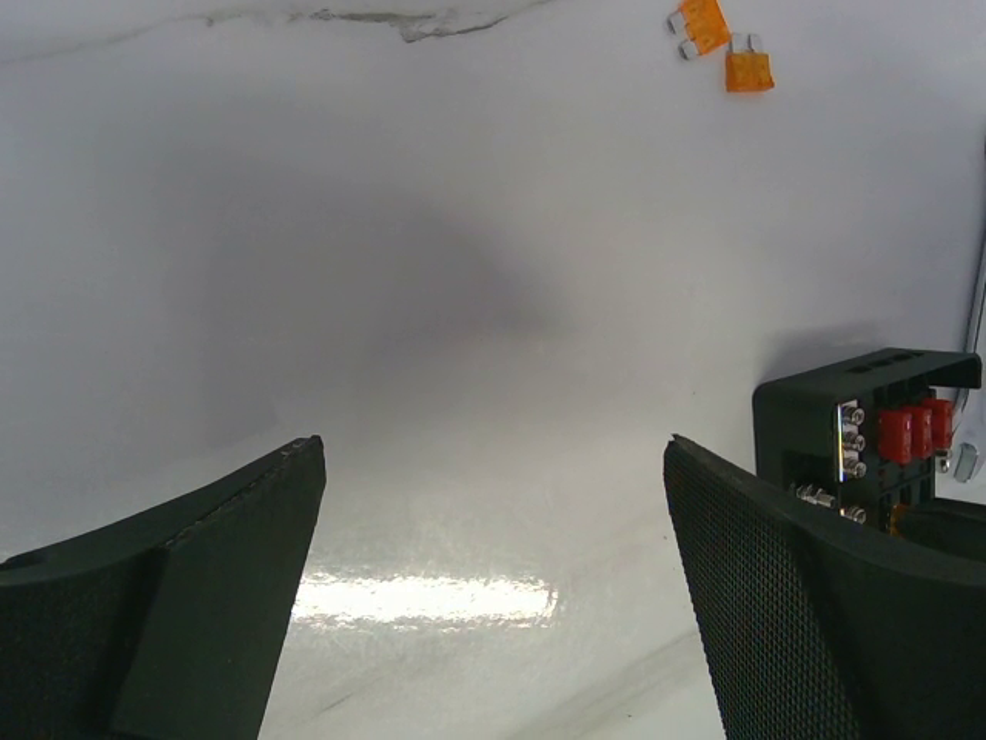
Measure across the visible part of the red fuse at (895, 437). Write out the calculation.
Physical size ≈ 1.9 cm
Opposite edges: (895, 410), (895, 461)
Apparent size = 461 − 410 = 51 px
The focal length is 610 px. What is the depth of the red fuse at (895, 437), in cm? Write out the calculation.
Distance from the camera = focal length × physical size ÷ apparent size = 610 × 1.9 ÷ 51 = 22.7 cm
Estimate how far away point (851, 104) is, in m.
0.23
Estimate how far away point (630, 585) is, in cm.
21.7
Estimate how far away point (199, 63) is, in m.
0.14
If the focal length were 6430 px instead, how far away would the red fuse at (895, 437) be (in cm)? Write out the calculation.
Distance from the camera = focal length × physical size ÷ apparent size = 6430 × 1.9 ÷ 51 = 239.5 cm
